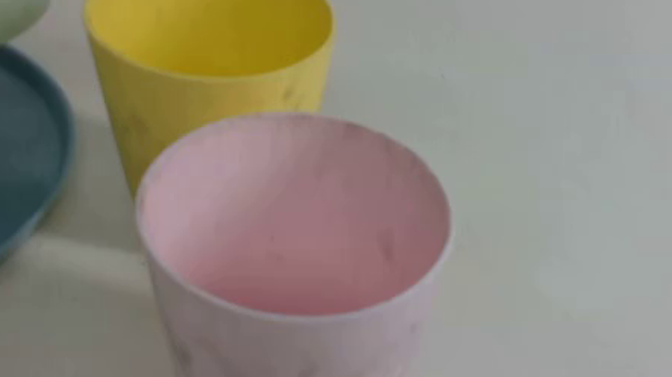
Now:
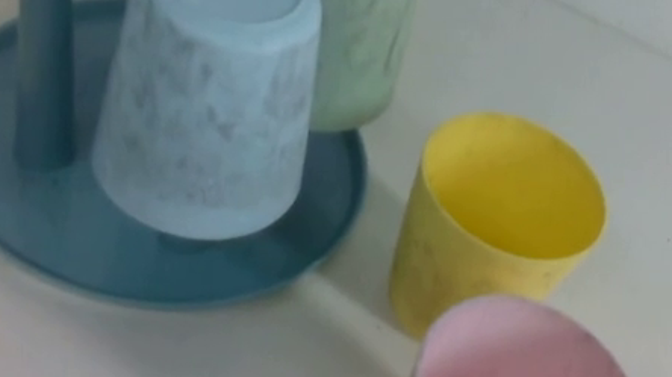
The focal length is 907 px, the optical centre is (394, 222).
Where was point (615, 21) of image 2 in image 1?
out of view
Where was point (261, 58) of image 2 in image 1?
out of view
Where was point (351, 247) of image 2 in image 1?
[79, 193]
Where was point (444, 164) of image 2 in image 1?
[129, 33]
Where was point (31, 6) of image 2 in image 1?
out of view
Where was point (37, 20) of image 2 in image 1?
out of view
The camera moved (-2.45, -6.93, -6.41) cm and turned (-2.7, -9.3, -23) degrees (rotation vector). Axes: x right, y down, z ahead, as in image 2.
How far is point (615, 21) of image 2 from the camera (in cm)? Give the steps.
Same point in image 1: out of view, so can't triangulate
Estimated depth ≈ 58.2 cm
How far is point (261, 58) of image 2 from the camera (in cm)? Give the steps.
Same point in image 1: out of view, so can't triangulate
Estimated depth ≈ 27.5 cm
